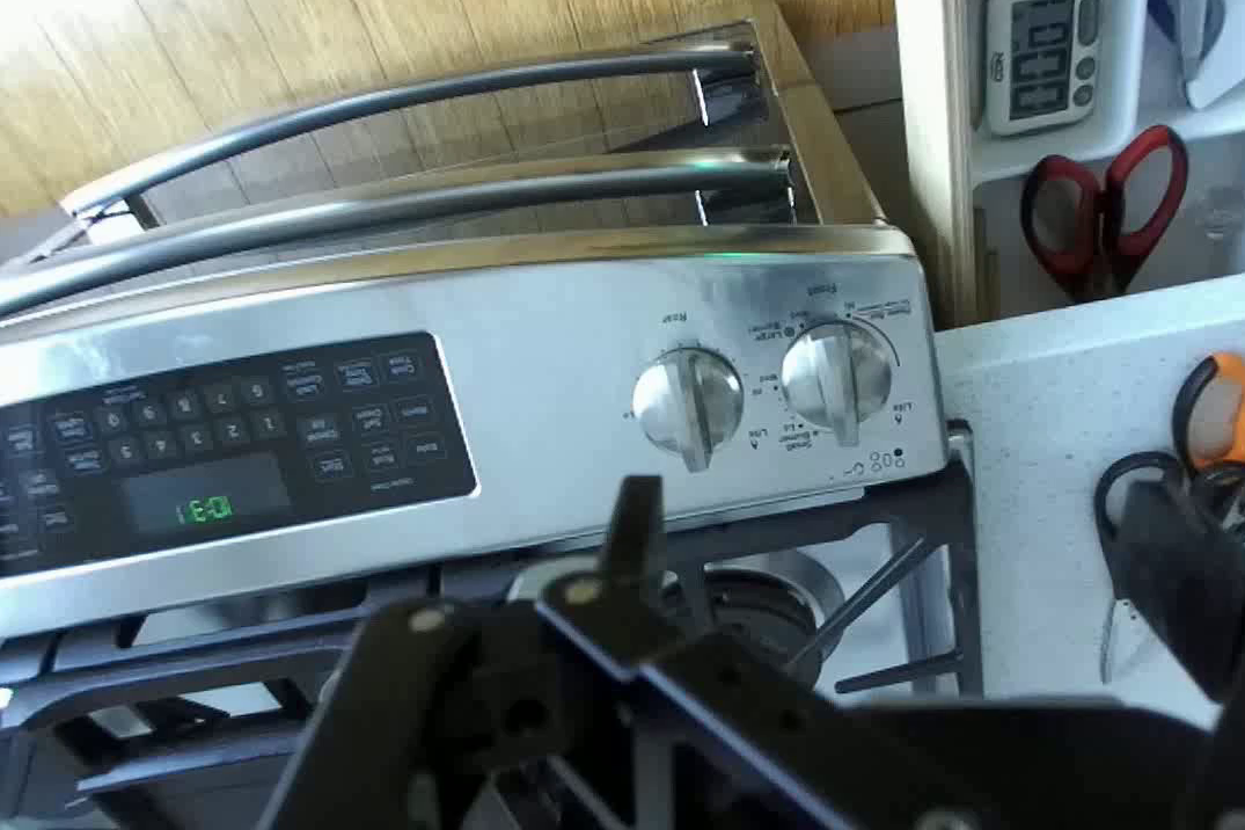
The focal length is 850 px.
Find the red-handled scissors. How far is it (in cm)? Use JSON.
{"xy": [1104, 220], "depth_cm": 49.4}
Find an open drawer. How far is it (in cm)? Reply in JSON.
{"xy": [938, 145], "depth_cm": 44.2}
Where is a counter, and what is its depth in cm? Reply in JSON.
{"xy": [1024, 436], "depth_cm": 44.1}
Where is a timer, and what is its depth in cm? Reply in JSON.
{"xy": [1040, 59], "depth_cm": 46.6}
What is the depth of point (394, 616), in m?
0.11
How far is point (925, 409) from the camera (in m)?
0.40
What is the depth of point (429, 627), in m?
0.10
